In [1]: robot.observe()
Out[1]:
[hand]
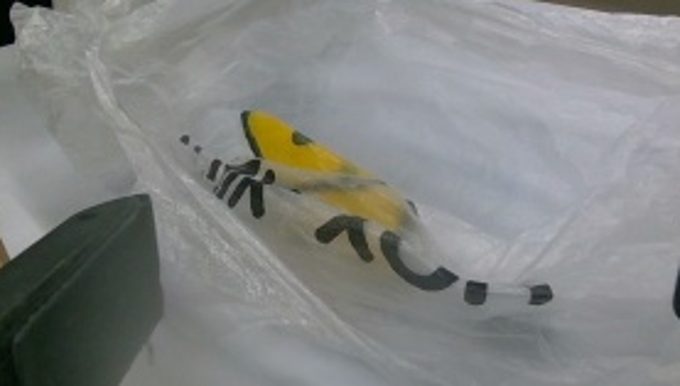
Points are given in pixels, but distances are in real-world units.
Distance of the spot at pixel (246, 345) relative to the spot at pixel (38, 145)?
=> 0.242 m.
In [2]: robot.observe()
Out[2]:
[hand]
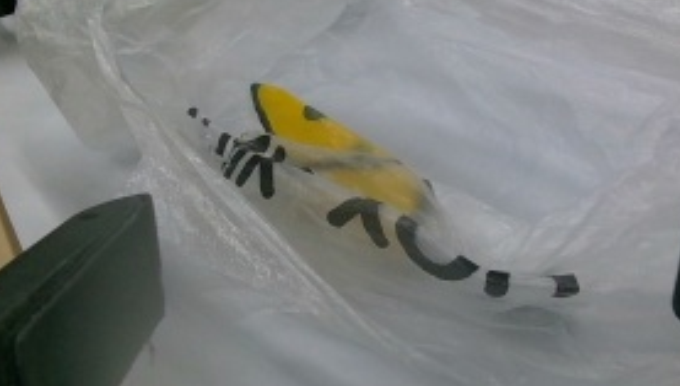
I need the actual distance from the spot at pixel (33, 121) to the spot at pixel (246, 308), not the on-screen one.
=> 0.232 m.
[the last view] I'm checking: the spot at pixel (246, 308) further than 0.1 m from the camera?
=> Yes.
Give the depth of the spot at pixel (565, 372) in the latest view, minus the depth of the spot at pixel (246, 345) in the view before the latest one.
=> -0.032 m.
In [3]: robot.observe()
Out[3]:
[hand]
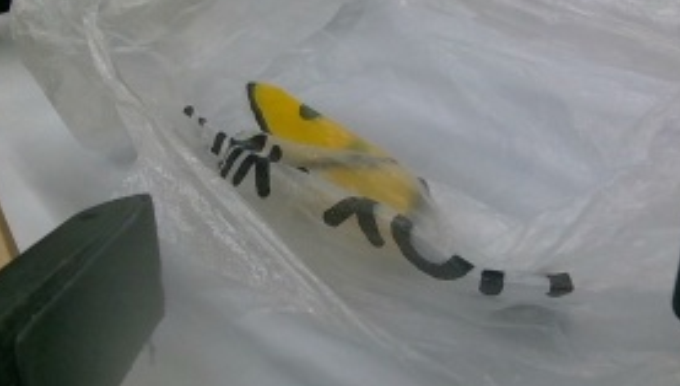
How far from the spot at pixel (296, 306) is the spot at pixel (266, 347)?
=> 0.017 m.
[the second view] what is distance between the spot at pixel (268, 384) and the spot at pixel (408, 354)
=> 0.044 m.
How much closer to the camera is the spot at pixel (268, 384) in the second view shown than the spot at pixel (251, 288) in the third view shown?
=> 0.029 m.
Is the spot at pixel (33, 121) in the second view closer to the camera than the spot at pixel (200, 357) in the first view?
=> No.
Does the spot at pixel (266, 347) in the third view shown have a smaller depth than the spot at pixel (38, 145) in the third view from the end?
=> Yes.
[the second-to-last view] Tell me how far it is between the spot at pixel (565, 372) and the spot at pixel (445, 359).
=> 0.036 m.
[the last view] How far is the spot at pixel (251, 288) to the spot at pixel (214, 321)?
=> 0.016 m.
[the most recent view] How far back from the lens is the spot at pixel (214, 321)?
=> 0.189 m.
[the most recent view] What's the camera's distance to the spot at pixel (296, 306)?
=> 0.186 m.
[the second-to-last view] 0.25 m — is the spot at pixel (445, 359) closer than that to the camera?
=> Yes.
